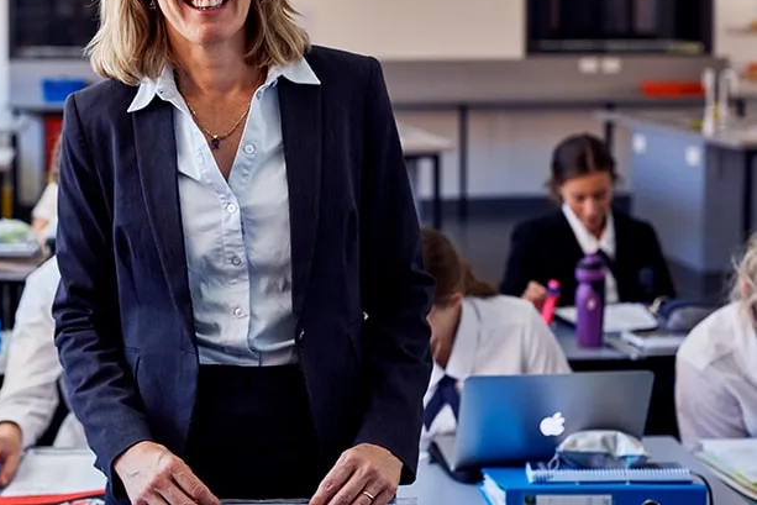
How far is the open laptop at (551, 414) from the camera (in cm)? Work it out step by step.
Endpoints: (432, 439), (644, 431)
Actual size ≈ 36.5 cm
Size in pixels = √((644 - 432)² + (439 - 431)²) = 212 px
Focal length ≈ 1290 px
Depth = focal length × actual size / size in pixels = 1290 × 36.5 / 212 = 222.1 cm
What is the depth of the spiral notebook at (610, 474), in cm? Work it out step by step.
Endpoints: (524, 472), (693, 476)
Actual size ≈ 27.5 cm
Size in pixels = √((693 - 524)² + (476 - 472)²) = 169 px
Depth = focal length × actual size / size in pixels = 1290 × 27.5 / 169 = 209.9 cm
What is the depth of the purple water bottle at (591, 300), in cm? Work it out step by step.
Endpoints: (590, 253), (590, 348)
Actual size ≈ 25.5 cm
Size in pixels = 348 - 253 = 95 px
Depth = focal length × actual size / size in pixels = 1290 × 25.5 / 95 = 346.3 cm
